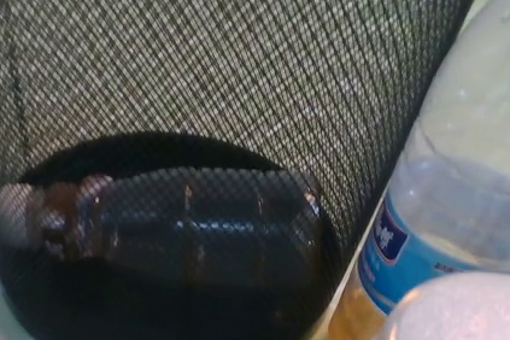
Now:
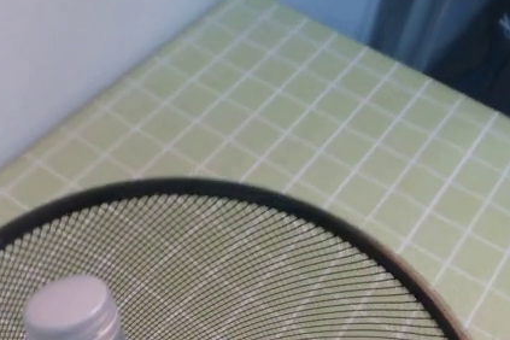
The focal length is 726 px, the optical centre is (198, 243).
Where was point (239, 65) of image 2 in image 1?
out of view
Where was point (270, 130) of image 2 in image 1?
out of view
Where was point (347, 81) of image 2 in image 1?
out of view
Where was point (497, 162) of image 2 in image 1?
out of view
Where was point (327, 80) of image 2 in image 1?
out of view
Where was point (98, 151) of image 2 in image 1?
out of view
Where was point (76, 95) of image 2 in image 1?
out of view
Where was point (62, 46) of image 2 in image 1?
out of view
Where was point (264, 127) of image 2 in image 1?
out of view
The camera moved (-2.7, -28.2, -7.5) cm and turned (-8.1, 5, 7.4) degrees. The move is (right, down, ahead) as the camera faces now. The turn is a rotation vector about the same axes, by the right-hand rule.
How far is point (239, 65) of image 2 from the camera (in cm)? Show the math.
Same point in image 1: out of view, so can't triangulate
Depth by eye ≈ 72.5 cm
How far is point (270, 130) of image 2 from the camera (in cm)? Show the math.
Same point in image 1: out of view, so can't triangulate
Depth by eye ≈ 67.3 cm
